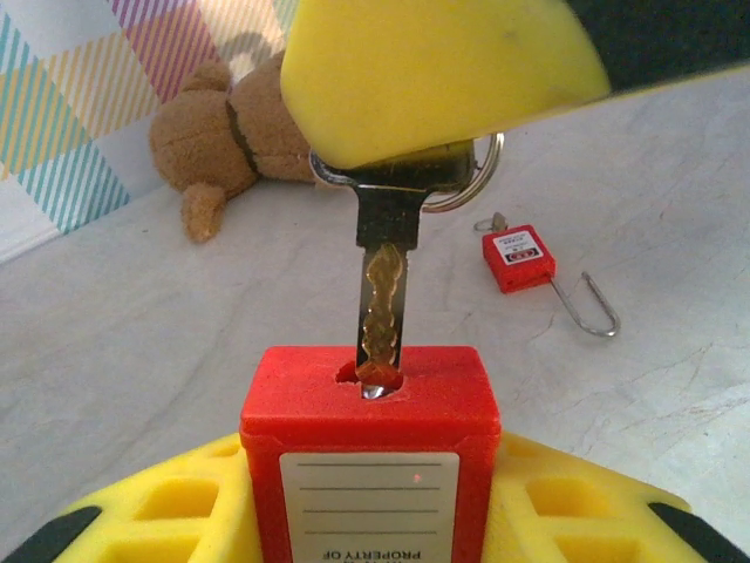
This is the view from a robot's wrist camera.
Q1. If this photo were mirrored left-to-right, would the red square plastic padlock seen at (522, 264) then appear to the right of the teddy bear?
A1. no

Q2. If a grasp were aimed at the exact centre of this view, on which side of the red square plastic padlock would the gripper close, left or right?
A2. left

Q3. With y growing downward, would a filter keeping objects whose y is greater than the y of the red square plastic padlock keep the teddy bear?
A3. no

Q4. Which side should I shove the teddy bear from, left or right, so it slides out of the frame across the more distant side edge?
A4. left

